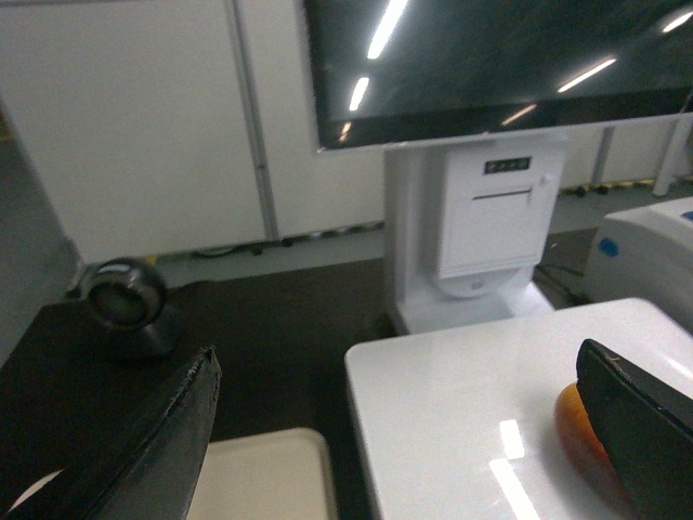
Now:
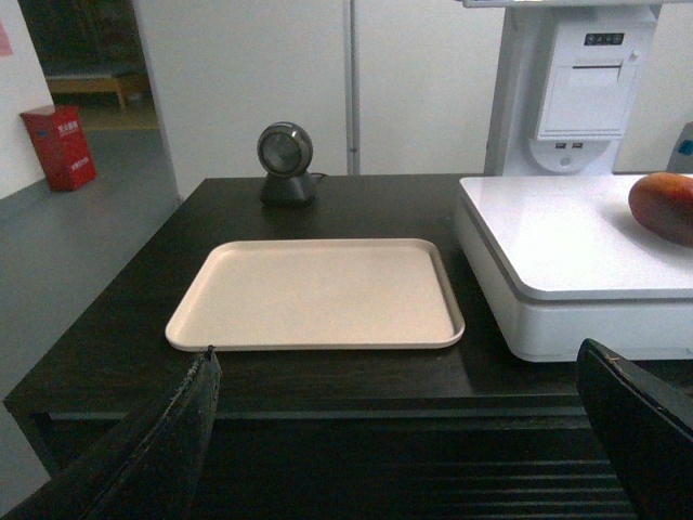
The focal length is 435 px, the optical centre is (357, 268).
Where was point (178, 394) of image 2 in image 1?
on the gripper
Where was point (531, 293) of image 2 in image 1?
out of view
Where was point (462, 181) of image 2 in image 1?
[349, 355]
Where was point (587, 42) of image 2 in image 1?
[487, 171]
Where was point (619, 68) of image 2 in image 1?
[529, 193]
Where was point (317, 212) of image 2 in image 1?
hidden
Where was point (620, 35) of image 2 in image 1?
[527, 159]
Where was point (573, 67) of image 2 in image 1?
[473, 198]
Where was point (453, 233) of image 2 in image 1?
[351, 399]
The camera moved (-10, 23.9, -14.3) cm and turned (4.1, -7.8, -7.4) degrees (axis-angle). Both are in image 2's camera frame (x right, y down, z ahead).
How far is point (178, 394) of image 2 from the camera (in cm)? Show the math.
In image 1: it moves with the camera, so can't triangulate
Estimated depth ≈ 8.2 cm
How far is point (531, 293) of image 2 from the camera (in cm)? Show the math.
In image 1: out of view, so can't triangulate
Estimated depth ≈ 35.4 cm
